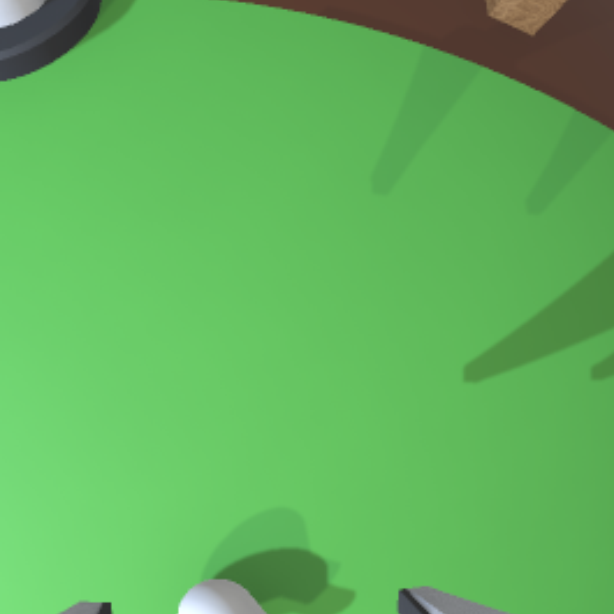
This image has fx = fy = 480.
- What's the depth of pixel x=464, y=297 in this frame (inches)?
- 8.3 in
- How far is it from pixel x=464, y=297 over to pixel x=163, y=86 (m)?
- 0.165 m
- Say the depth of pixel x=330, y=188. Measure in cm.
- 20.5 cm
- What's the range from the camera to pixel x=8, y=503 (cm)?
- 15.7 cm
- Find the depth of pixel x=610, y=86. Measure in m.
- 1.365 m
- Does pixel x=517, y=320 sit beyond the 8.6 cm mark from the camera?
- Yes
